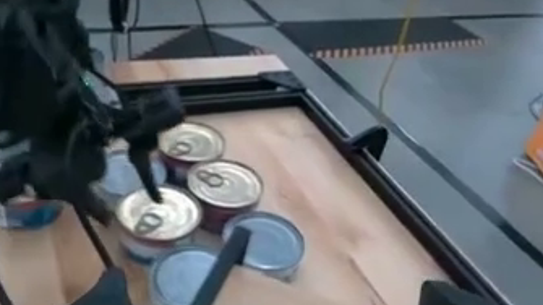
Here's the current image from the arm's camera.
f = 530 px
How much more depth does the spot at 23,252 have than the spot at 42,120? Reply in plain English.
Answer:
Roughly 0.16 m farther from the camera.
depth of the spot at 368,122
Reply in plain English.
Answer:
The depth is 2.69 m.
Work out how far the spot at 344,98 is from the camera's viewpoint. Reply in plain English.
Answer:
Approximately 2.86 m.
